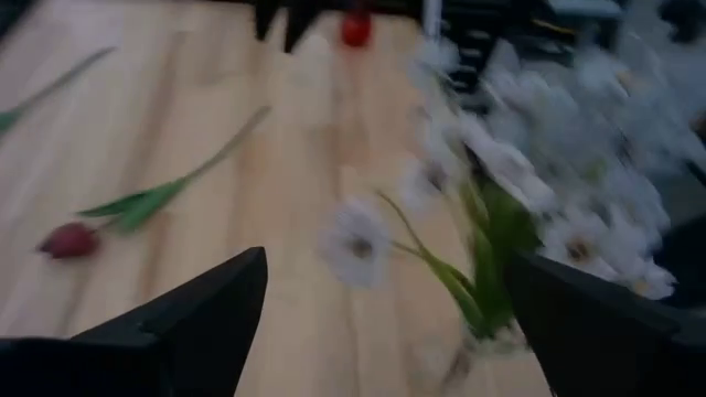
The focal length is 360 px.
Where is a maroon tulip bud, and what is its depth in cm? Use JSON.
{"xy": [72, 242], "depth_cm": 36.9}
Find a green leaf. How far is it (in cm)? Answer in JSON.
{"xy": [160, 196], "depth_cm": 43.3}
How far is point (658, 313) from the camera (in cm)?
6.5
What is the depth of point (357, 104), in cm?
59.2
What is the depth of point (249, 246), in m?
0.415
